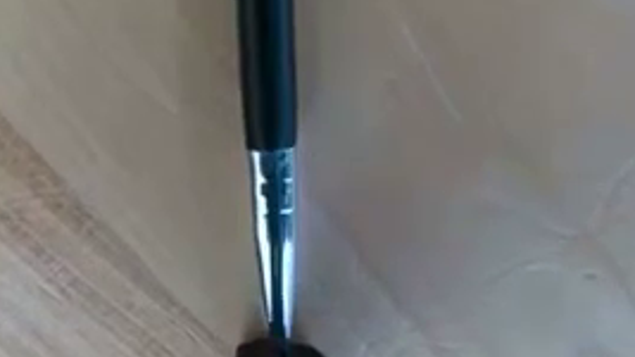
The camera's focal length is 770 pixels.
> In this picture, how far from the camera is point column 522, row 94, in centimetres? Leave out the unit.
7.7
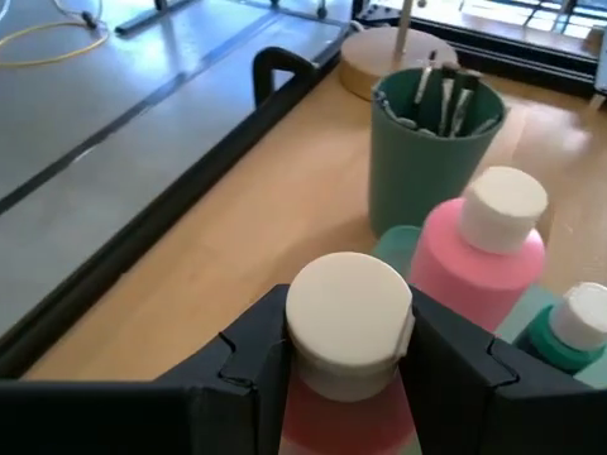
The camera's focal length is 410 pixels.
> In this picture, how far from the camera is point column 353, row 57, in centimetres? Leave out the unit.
48.9
